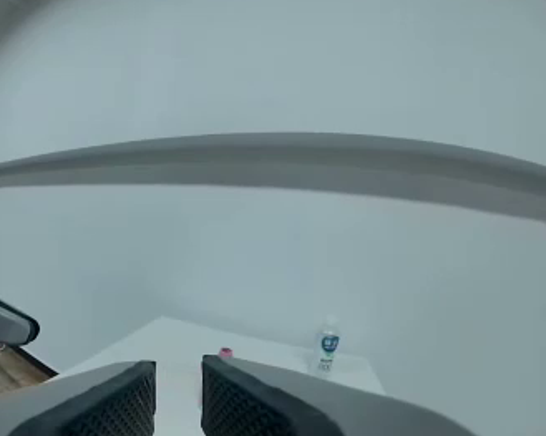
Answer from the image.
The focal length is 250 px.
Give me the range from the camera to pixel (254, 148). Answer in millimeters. 999
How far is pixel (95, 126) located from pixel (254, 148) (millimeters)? 732
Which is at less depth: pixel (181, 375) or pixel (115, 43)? pixel (181, 375)
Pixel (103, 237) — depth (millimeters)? 1044
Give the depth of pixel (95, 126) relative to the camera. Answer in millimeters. 912
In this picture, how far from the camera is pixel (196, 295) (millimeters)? 981
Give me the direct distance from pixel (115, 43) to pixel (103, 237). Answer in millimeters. 1001
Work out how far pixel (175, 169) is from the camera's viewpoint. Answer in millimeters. 1025
